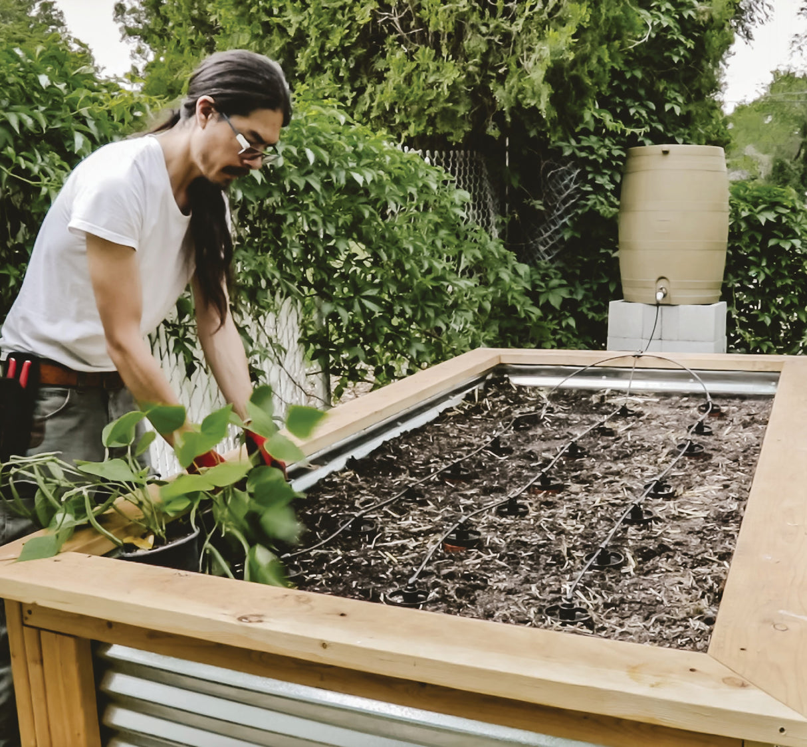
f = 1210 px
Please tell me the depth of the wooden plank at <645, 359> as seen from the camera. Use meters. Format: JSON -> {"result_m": 4.23}
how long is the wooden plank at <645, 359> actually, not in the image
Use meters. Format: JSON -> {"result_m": 1.01}
